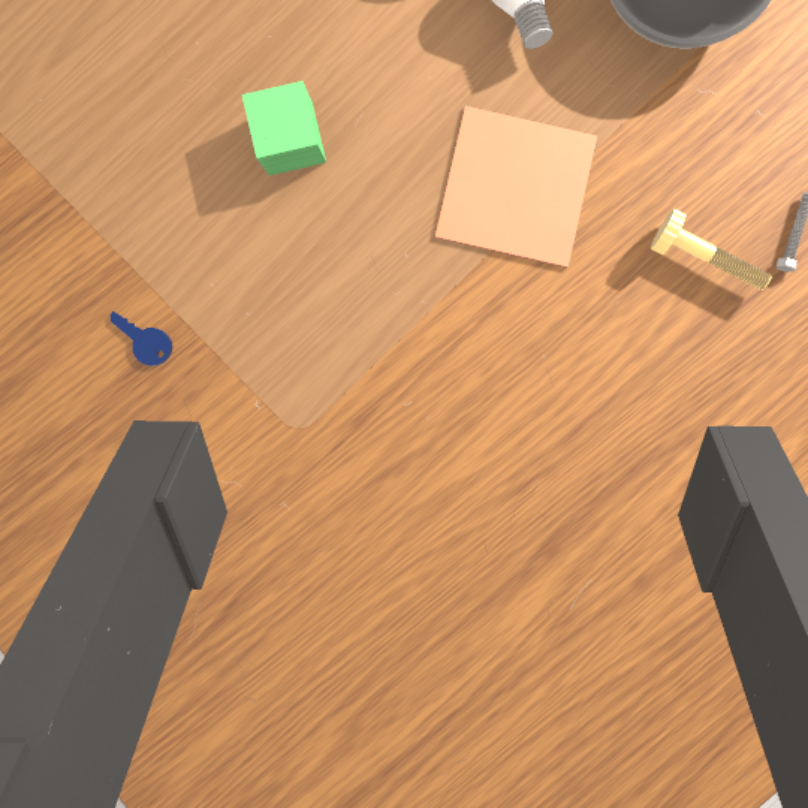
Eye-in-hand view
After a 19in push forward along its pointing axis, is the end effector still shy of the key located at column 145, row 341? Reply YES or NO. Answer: NO
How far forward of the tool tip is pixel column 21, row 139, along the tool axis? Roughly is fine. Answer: 30cm
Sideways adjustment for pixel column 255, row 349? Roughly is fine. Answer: 11cm left
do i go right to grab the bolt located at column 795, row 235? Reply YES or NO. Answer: YES
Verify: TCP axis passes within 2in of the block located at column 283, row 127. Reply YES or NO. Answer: NO
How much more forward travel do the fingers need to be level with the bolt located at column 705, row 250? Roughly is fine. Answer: 24cm
